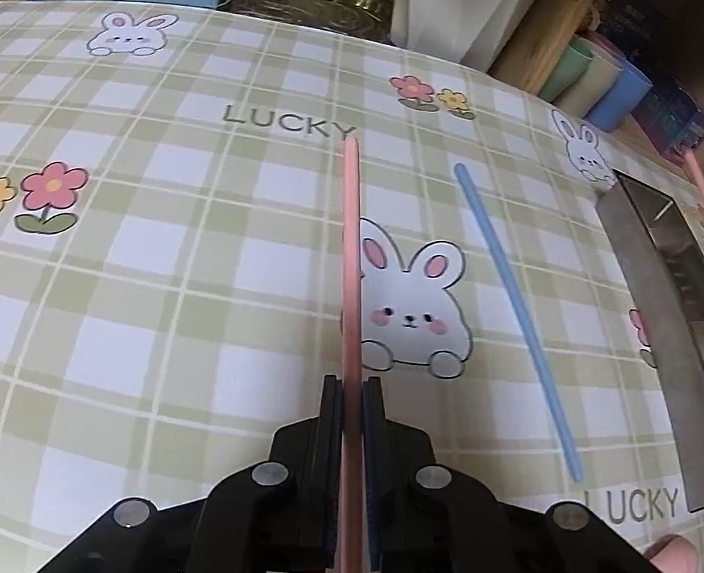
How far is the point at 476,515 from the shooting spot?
6.6 cm

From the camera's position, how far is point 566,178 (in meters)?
0.369

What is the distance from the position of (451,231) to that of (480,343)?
0.257ft

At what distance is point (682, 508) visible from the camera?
20.4 centimetres

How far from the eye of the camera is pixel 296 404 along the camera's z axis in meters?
0.185

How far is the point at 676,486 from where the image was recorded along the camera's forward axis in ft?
0.697

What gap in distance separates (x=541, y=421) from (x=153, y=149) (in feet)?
0.884

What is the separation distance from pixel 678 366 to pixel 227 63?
40.6 cm

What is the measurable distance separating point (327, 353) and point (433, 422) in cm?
5.8

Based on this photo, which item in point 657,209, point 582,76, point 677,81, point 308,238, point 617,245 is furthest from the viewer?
point 677,81

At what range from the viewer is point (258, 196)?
9.66 inches

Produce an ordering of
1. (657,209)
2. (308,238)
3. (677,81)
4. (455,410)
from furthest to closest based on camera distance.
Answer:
1. (677,81)
2. (657,209)
3. (308,238)
4. (455,410)

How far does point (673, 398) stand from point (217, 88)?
393 mm

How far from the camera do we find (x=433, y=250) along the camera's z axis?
0.857 feet

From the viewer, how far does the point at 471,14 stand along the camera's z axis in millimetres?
378

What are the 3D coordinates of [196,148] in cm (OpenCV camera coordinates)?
(-9.5, -8.3, 25.3)

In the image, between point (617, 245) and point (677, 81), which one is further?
point (677, 81)

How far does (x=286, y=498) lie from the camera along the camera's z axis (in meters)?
0.076

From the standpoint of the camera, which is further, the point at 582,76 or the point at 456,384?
the point at 582,76

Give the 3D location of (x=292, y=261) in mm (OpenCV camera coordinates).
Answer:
(-30, -13, 227)

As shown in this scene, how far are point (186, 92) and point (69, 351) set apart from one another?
0.204 meters

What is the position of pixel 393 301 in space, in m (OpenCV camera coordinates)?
(0.021, 0.008, 0.231)

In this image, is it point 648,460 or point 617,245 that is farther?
point 617,245
